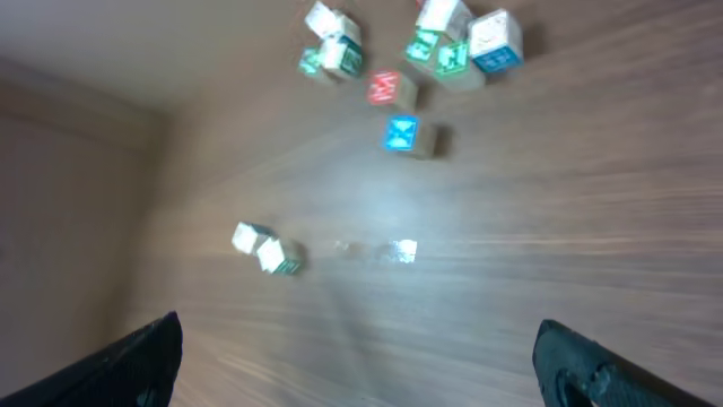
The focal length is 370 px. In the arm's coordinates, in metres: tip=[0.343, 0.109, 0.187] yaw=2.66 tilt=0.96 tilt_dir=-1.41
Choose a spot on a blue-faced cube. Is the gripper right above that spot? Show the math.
Blue-faced cube: at (495, 32)
Going straight down, the gripper lands at: (555, 320)
Offset right in the image ≈ -0.006 m
Offset up in the image ≈ 0.211 m
Image right, in the arm's axes = (cos(yaw), sin(yaw)) = (cos(2.66), sin(2.66)) = (-0.886, 0.463)
Image up, in the arm's axes = (-sin(yaw), cos(yaw)) = (-0.463, -0.886)
Move = offset right × image right + offset up × image up = -0.006 × (-0.886, 0.463) + 0.211 × (-0.463, -0.886) = (-0.092, -0.190) m
Goal = tip + move = (0.343, 0.109) + (-0.092, -0.190) = (0.251, -0.081) m
Length of the move = √((-0.092)² + (-0.190)²) = 0.211 m
Lined up (within 0.02 m)? 0.211 ≥ 0.02, so no
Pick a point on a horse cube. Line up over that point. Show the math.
Horse cube: at (392, 89)
Going straight down, the gripper lands at: (555, 320)
Offset right in the image ≈ -0.106 m
Offset up in the image ≈ 0.205 m
Image right, in the arm's axes = (cos(yaw), sin(yaw)) = (cos(2.66), sin(2.66)) = (-0.886, 0.463)
Image up, in the arm's axes = (-sin(yaw), cos(yaw)) = (-0.463, -0.886)
Move = offset right × image right + offset up × image up = -0.106 × (-0.886, 0.463) + 0.205 × (-0.463, -0.886) = (-0.001, -0.231) m
Goal = tip + move = (0.343, 0.109) + (-0.001, -0.231) = (0.342, -0.122) m
Length of the move = √((-0.001)² + (-0.231)²) = 0.231 m
Already lined up (within 0.02 m)? 0.231 ≥ 0.02, so no
